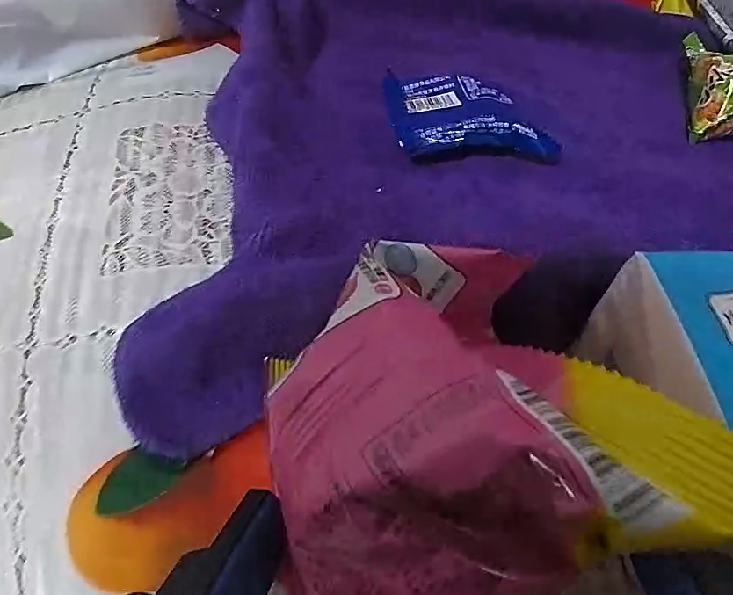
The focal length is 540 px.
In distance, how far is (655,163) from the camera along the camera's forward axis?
8.86 inches

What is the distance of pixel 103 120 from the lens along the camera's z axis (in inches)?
8.44

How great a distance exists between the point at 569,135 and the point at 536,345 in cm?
13.0

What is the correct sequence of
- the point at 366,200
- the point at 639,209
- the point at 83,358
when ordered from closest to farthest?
the point at 83,358 → the point at 366,200 → the point at 639,209

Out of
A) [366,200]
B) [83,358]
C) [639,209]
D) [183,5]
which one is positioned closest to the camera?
[83,358]

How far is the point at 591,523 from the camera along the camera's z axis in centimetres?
7.4

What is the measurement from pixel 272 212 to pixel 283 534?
0.078 meters

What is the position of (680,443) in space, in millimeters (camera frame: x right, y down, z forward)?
(51, 23, 75)

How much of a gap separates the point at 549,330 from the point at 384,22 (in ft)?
0.662

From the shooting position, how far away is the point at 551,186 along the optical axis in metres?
0.202

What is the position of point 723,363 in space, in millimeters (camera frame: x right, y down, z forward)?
(75, 13, 96)

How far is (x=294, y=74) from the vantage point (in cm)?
21.2

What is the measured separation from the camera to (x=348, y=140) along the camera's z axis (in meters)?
0.203

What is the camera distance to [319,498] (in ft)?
0.284

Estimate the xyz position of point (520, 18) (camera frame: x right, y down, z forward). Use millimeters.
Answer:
(81, -164, 273)

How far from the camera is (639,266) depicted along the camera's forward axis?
0.114m

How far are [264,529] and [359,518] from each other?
26 millimetres

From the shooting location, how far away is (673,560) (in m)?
0.072

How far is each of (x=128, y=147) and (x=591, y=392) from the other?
19.8cm

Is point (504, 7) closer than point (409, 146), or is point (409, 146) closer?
point (409, 146)

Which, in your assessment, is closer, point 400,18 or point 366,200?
point 366,200

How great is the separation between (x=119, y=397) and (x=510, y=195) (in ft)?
0.491

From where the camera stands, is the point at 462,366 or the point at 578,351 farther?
the point at 578,351
